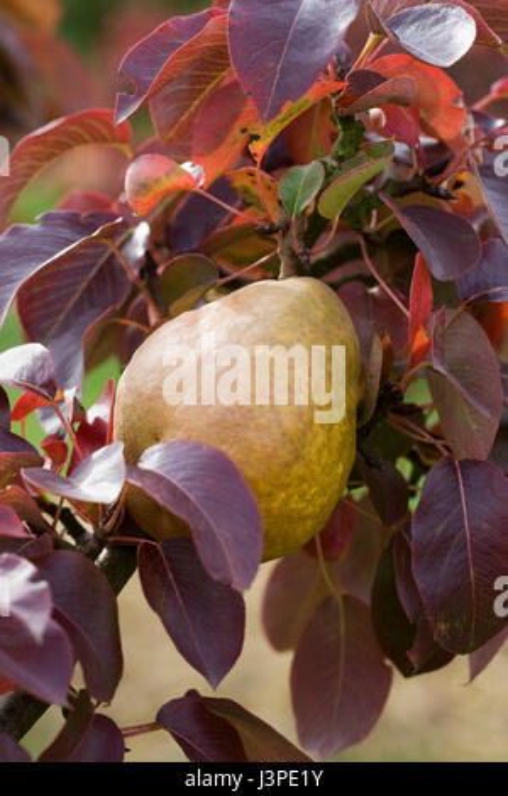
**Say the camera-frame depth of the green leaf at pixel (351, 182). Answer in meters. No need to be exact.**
about 0.46 m

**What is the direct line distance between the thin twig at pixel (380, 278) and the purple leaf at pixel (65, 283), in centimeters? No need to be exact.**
about 11 cm

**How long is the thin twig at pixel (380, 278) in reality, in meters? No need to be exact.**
about 0.03 m

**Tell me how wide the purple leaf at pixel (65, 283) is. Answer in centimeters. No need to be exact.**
about 4 cm

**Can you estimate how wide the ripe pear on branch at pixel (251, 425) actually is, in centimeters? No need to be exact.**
about 8 cm

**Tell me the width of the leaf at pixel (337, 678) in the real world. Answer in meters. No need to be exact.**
about 0.04 m

